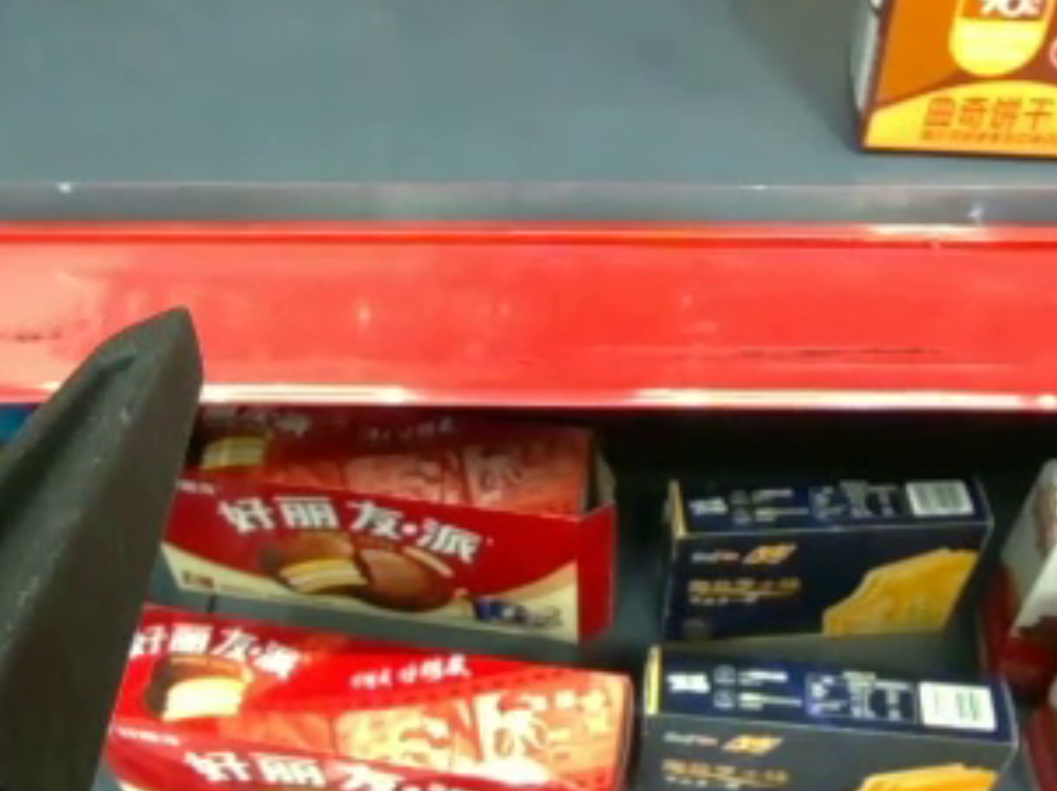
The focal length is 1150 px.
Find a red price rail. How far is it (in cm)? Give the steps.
Position in the image: (498, 302)
Edge pixels: (673, 408), (674, 226)
Size in the image = √((674 - 673)² + (408 - 226)²) = 182 px
True size ≈ 4.2 cm
Distance = focal length × true size / size in the image = 1150 × 4.2 / 182 = 26.5 cm
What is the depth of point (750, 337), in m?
0.255
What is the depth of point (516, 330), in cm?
25.7
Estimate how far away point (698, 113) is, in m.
0.266
